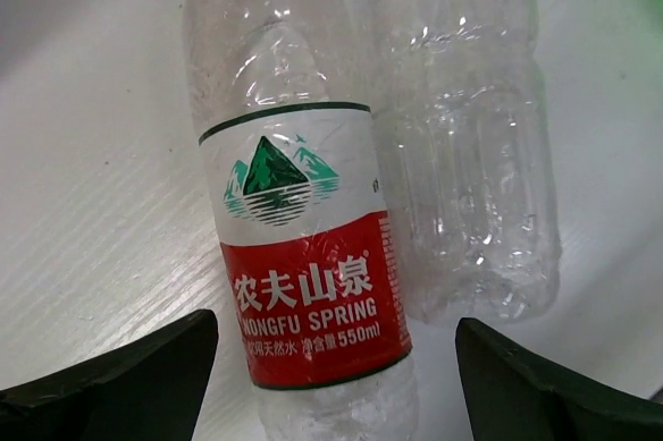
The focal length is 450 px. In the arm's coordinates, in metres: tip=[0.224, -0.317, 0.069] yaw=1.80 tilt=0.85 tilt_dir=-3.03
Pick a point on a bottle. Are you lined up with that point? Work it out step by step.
Bottle: at (333, 308)
Going straight down, the gripper lands at: (333, 326)
Offset right in the picture ≈ -0.002 m
Offset up in the picture ≈ 0.007 m
Picture right, in the arm's axes = (cos(yaw), sin(yaw)) = (cos(1.80), sin(1.80)) = (-0.227, 0.974)
Picture up, in the arm's axes = (-sin(yaw), cos(yaw)) = (-0.974, -0.227)
Move = offset right × picture right + offset up × picture up = -0.002 × (-0.227, 0.974) + 0.007 × (-0.974, -0.227) = (-0.006, -0.004) m
Target = tip + move = (0.224, -0.317) + (-0.006, -0.004) = (0.218, -0.321) m
Length of the move = √((-0.006)² + (-0.004)²) = 0.007 m
Lined up (within 0.02 m)? 0.007 < 0.02, so yes
